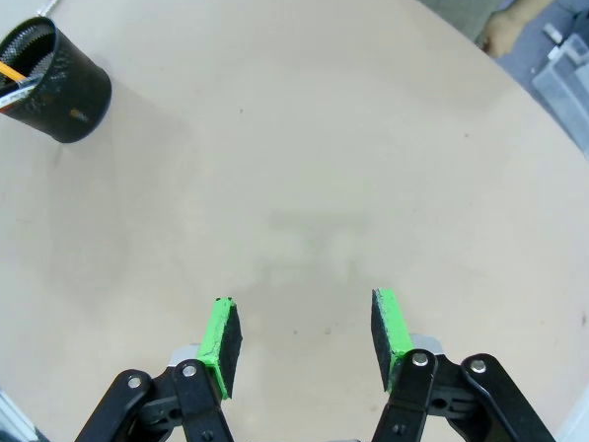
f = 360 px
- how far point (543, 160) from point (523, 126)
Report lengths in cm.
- Approx. 3.8 centimeters.
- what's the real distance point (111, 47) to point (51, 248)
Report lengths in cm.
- Approx. 20.0 centimeters.
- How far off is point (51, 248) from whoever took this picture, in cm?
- Approx. 27.8 centimeters.
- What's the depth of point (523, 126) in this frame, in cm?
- Approx. 29.0 centimeters.
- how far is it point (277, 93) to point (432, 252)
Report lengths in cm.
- Approx. 18.5 centimeters.
